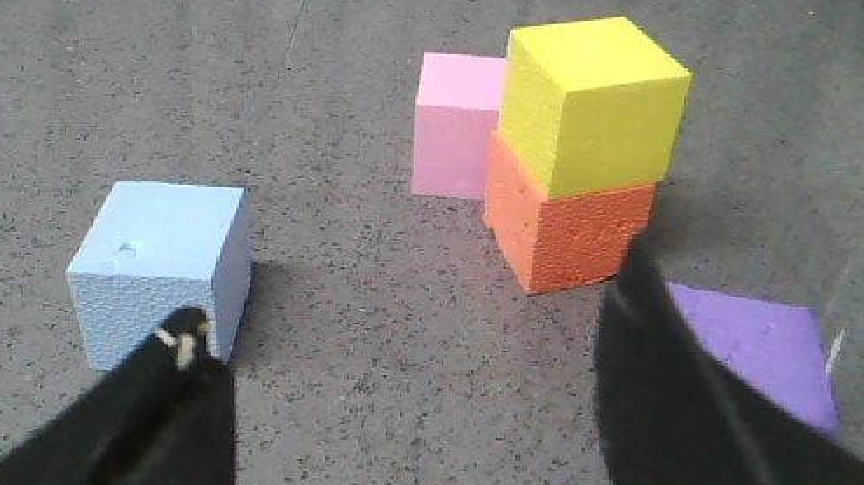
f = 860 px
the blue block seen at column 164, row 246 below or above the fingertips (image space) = above
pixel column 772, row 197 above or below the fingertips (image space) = above
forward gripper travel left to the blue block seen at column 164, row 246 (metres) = 0.22
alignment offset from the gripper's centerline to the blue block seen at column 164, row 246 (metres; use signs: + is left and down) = +0.10, +0.10
